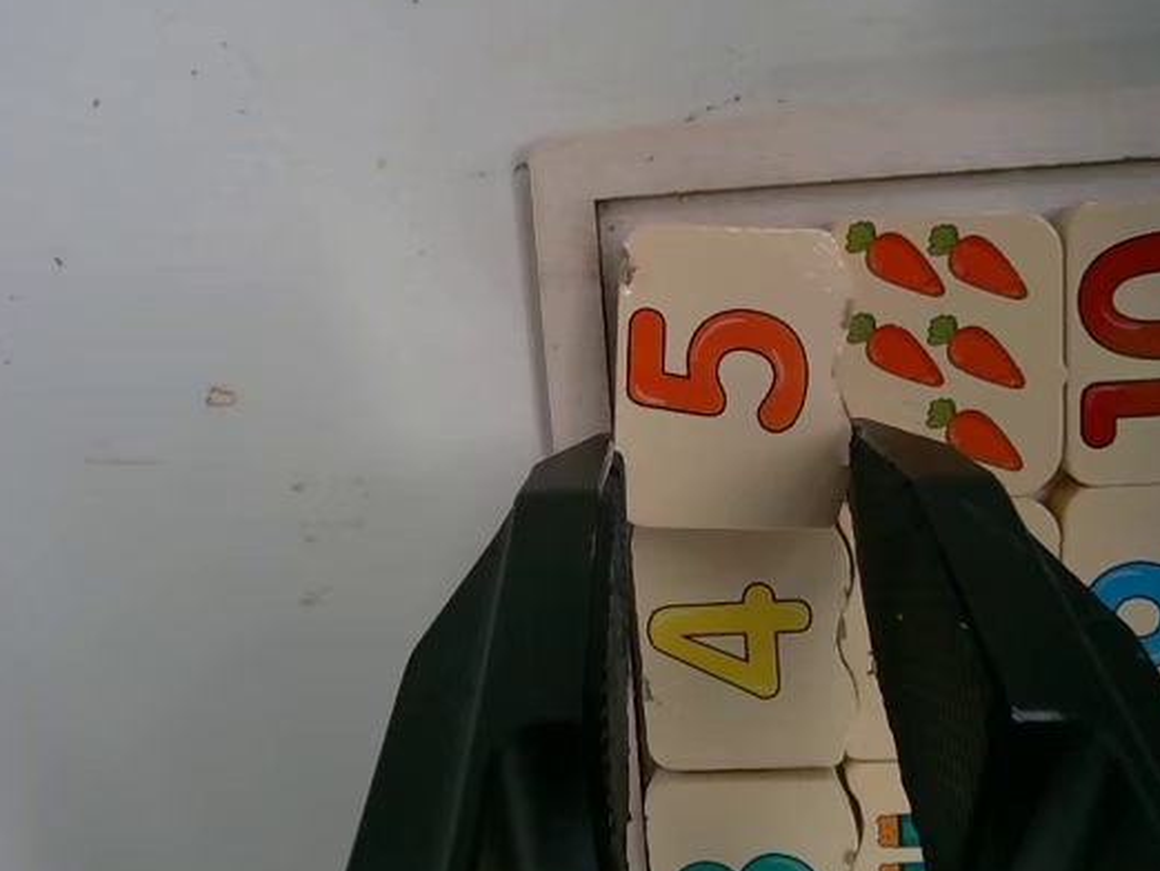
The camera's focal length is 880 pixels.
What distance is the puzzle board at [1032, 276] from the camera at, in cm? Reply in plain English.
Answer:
The puzzle board at [1032, 276] lies at roughly 10.7 centimetres from the camera.
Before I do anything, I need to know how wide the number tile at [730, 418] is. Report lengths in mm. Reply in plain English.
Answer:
Side to side, the width of the number tile at [730, 418] is about 25 millimetres.
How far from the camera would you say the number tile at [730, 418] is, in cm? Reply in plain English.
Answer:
The camera is separated from the number tile at [730, 418] by 9.9 centimetres.
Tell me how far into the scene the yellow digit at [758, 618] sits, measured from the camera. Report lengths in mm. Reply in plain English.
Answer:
The distance between the lens and the yellow digit at [758, 618] is 114 millimetres.
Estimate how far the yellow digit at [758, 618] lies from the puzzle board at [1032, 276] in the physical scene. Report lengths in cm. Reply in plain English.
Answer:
The vector from the puzzle board at [1032, 276] to the yellow digit at [758, 618] has a length of 5.5 centimetres.
